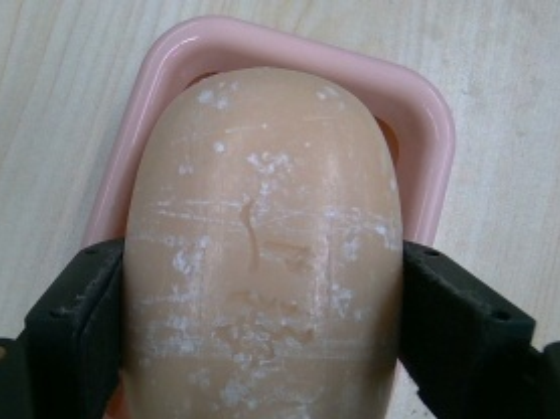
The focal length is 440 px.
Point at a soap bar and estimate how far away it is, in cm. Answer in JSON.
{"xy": [262, 256], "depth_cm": 7.3}
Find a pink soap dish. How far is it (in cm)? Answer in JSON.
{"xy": [212, 45], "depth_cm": 11.5}
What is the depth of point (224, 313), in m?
0.07
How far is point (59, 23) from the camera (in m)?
0.15
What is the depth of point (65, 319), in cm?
6.5
